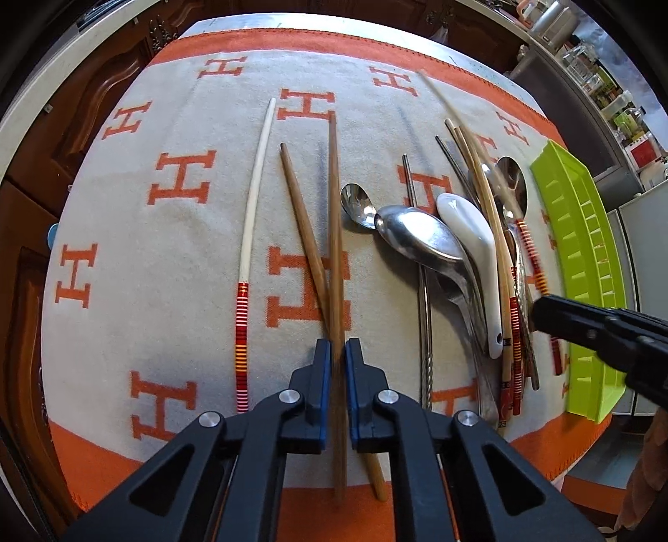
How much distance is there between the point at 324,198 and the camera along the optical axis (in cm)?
15.3

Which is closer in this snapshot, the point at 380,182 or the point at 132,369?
the point at 132,369

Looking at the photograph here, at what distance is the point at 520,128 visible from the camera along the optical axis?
0.23 metres

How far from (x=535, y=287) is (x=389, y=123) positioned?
0.19 metres

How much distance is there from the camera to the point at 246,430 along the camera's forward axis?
6.2cm

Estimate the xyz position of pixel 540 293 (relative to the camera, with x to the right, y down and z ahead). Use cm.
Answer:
(17.9, 0.9, 16.8)

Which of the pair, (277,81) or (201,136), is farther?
(277,81)

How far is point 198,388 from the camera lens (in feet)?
0.39

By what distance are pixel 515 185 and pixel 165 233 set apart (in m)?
0.26

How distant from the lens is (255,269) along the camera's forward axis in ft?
0.45

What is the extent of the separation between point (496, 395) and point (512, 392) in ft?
0.04

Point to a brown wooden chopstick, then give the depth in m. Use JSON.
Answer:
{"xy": [332, 209], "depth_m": 0.150}

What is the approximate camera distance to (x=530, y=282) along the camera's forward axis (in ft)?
0.56

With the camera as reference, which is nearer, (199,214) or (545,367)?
(199,214)

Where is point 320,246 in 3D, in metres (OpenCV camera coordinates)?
(-0.007, -0.021, 0.146)

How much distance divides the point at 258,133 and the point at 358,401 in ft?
0.58

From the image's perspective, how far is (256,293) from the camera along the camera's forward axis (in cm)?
13.4

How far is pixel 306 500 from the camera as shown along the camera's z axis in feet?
0.37
